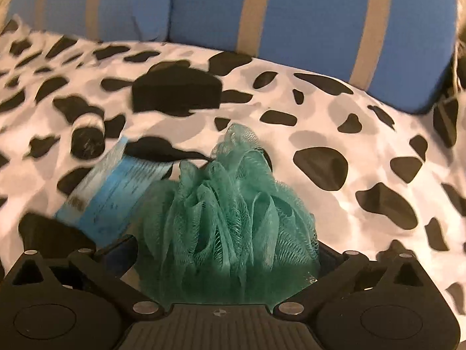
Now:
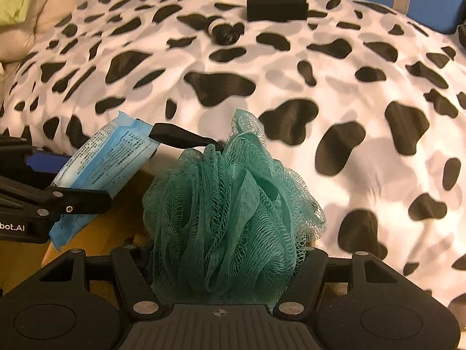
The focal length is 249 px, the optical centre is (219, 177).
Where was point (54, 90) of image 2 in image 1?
out of view
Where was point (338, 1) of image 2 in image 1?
[274, 74]
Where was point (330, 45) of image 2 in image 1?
hidden
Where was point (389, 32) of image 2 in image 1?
[339, 128]
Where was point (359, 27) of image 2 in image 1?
[295, 120]
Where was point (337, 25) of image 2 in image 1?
[262, 118]
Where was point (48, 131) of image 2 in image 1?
out of view
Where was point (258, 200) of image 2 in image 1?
moved
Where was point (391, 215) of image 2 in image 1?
out of view
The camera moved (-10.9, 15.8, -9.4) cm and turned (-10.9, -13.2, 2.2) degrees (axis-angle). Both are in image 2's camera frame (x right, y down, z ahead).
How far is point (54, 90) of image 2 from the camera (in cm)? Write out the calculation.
In image 1: out of view, so can't triangulate
Depth by eye ≈ 42.1 cm
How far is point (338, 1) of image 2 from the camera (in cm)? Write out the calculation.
In image 1: (274, 74)
Lens distortion: too large to triangulate
Depth by eye ≈ 41.6 cm
